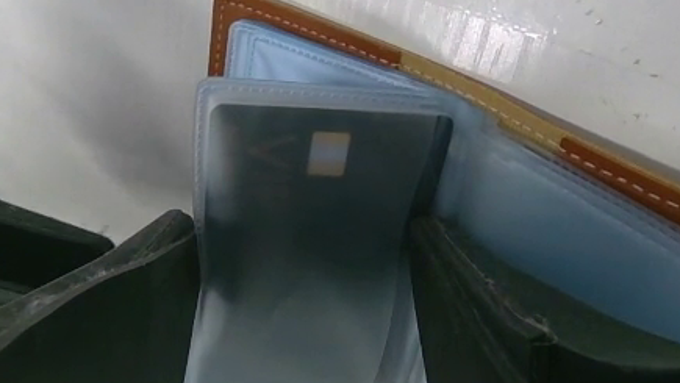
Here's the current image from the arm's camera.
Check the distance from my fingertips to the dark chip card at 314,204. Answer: About 13 mm from the dark chip card at 314,204.
